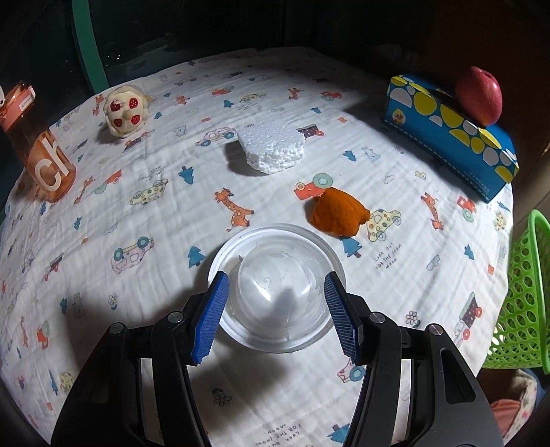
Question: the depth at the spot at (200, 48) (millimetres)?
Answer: 398 millimetres.

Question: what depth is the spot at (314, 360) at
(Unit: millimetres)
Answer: 125 millimetres.

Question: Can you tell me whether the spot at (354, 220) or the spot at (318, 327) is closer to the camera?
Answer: The spot at (318, 327).

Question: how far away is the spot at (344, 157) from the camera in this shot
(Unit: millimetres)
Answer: 231 millimetres.

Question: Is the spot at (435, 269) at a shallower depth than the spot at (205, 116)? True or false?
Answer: True.

